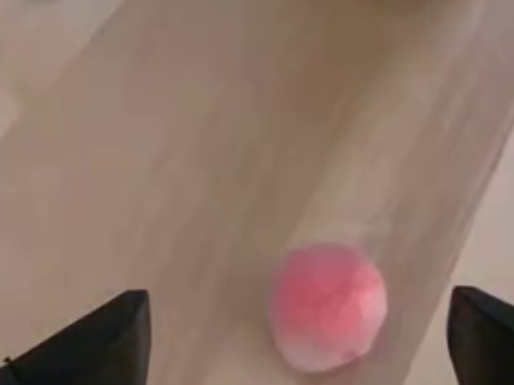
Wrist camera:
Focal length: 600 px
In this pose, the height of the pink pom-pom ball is 2.6 centimetres.
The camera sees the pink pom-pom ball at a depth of 14.0 centimetres.
